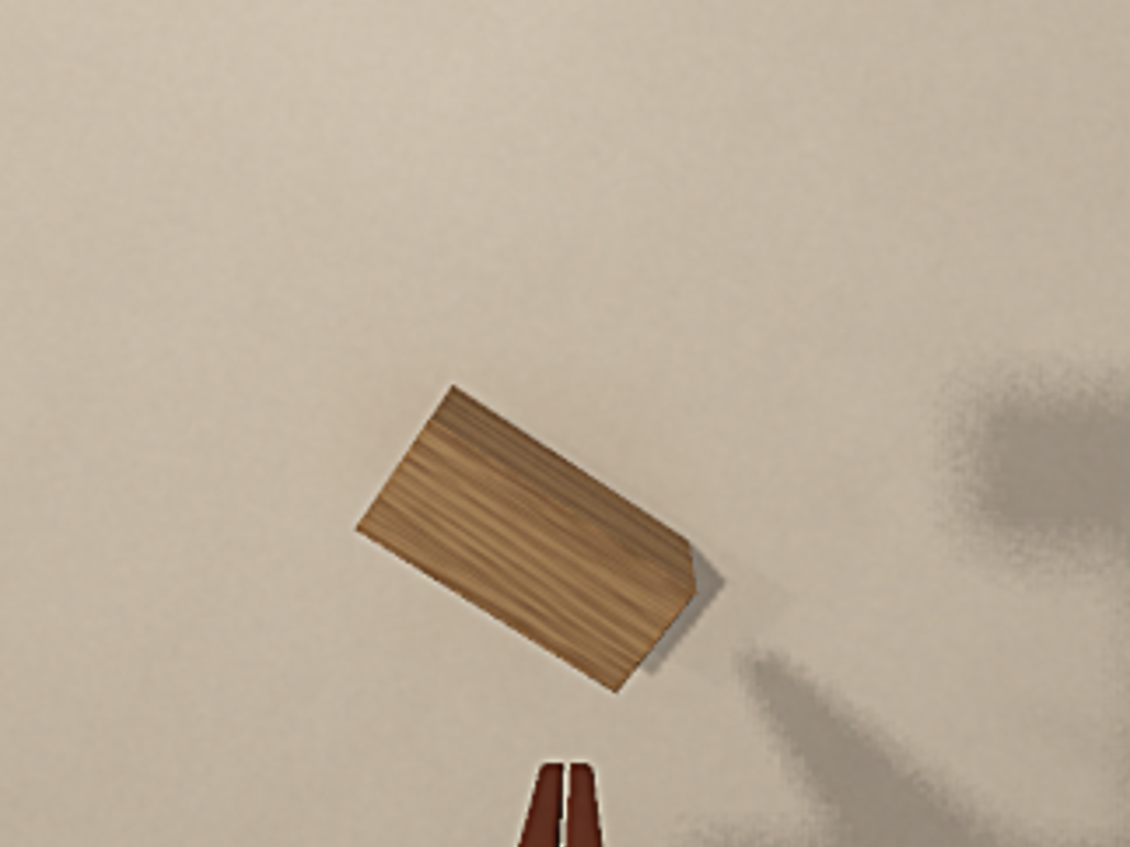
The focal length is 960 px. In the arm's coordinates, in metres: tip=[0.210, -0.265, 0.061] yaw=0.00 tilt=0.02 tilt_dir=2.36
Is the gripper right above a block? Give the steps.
Block: at (533, 540)
Spot straight below the gripper: (590, 526)
Error right in the picture ≈ -0.015 m
Error up in the picture ≈ -0.005 m
Picture right, in the arm's axes = (cos(yaw), sin(yaw)) = (cos(0.00), sin(0.00)) = (1.000, 0.000)
Picture up, in the arm's axes = (-sin(yaw), cos(yaw)) = (0.000, 1.000)
Move = error right × picture right + error up × picture up = -0.015 × (1.000, 0.000) + (-0.005) × (0.000, 1.000) = (-0.015, -0.005) m
Target = tip + move = (0.210, -0.265) + (-0.015, -0.005) = (0.195, -0.270) m
Length of the move = √((-0.015)² + (-0.005)²) = 0.016 m
Lined up (within 0.02 m)? 0.016 < 0.02, so yes
